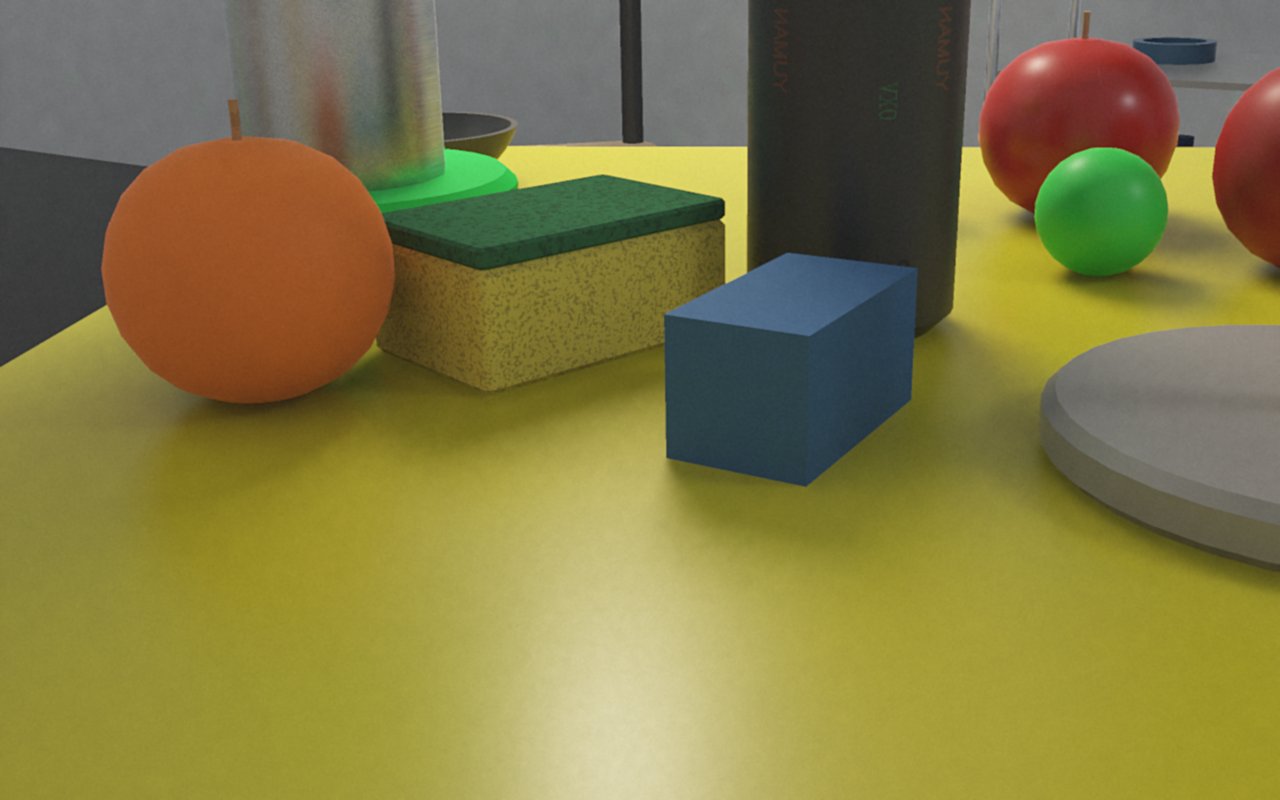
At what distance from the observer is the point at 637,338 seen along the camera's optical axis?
1.332 ft

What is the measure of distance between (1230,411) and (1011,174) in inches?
9.62

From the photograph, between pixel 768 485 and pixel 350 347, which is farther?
pixel 350 347

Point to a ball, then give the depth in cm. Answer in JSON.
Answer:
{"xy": [1101, 211], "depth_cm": 45.7}

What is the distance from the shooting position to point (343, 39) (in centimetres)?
44.8

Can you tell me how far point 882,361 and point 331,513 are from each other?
0.14 metres

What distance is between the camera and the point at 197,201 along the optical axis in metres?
0.34

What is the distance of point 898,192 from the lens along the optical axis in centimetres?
39.3

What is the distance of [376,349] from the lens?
0.42 m

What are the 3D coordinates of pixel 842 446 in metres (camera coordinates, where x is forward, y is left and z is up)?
(0.332, -0.047, -0.011)

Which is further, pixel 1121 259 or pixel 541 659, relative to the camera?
pixel 1121 259

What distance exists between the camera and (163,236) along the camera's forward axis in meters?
0.34

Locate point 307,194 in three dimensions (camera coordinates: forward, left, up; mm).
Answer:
(348, 82, 50)

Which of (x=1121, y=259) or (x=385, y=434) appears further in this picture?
(x=1121, y=259)

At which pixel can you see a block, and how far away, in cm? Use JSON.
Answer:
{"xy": [788, 365], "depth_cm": 30.9}

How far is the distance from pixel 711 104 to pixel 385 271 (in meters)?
2.91

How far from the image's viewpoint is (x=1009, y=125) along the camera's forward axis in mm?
537

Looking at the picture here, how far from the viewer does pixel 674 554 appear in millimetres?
285

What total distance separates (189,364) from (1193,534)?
0.766 feet
